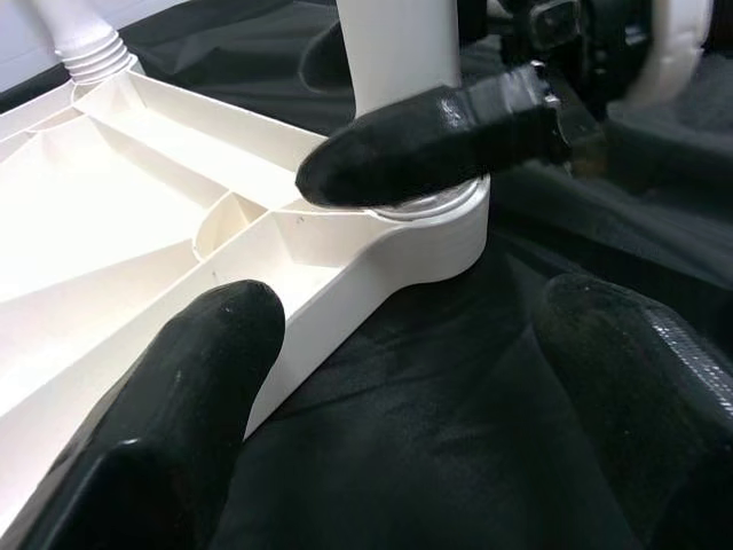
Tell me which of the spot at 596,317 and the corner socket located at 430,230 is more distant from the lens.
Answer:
The corner socket located at 430,230
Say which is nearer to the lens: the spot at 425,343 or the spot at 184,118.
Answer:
The spot at 425,343
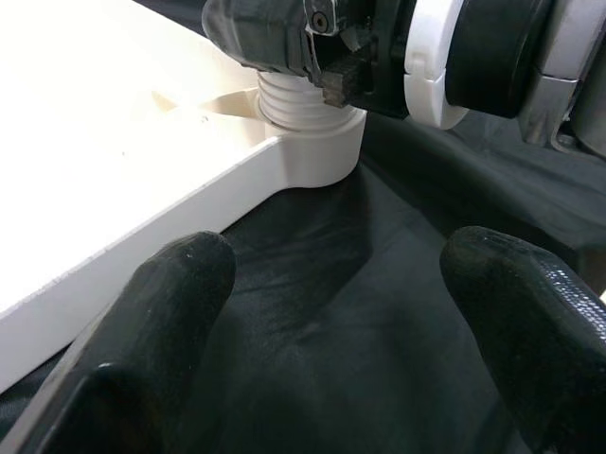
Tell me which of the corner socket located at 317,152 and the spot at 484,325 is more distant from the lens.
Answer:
The corner socket located at 317,152
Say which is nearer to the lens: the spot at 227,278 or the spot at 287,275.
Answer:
The spot at 227,278
